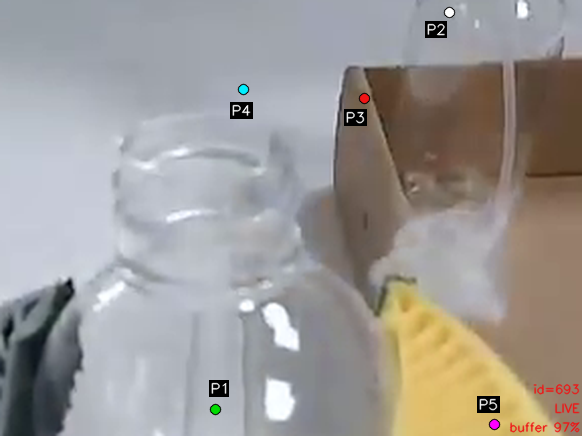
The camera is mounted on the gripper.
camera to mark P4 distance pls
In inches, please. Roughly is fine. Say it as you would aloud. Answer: fifteen inches
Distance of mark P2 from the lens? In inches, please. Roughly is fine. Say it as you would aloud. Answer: ten inches
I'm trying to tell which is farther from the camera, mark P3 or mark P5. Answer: mark P3
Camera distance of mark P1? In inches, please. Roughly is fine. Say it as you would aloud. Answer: four inches
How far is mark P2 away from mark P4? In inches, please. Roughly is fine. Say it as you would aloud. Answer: five inches
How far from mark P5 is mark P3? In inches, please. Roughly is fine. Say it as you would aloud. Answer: seven inches
